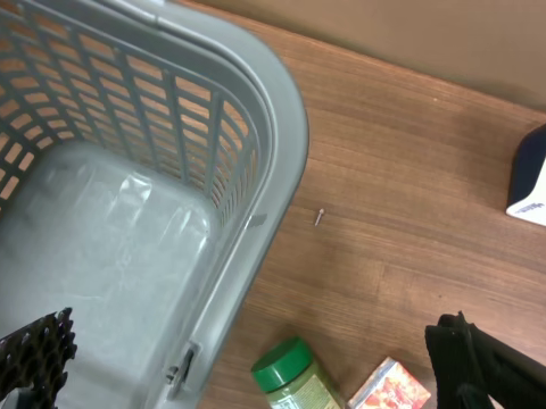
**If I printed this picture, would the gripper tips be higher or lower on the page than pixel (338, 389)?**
Higher

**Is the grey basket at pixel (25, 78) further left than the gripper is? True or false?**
True

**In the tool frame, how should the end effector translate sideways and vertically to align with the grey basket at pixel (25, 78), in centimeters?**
Left: 20 cm, up: 3 cm

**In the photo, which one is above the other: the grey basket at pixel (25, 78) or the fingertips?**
The grey basket at pixel (25, 78)

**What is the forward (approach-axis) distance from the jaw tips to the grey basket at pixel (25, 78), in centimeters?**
27 cm

